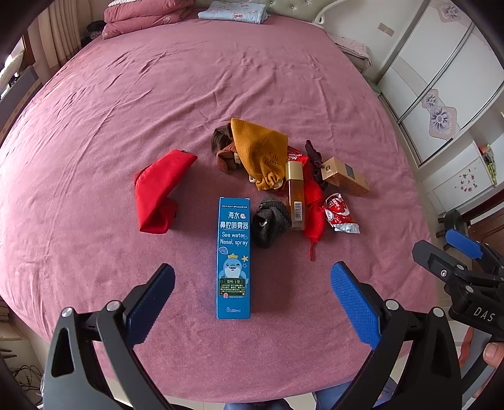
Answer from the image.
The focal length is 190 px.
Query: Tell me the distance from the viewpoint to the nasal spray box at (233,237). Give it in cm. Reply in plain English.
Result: Looking through the camera, the nasal spray box at (233,237) is about 26.9 cm away.
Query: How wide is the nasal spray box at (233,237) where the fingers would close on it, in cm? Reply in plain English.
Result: For the nasal spray box at (233,237), the width is 4.5 cm.
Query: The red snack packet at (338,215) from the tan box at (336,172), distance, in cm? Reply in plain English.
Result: The red snack packet at (338,215) and the tan box at (336,172) are 7.5 cm apart.
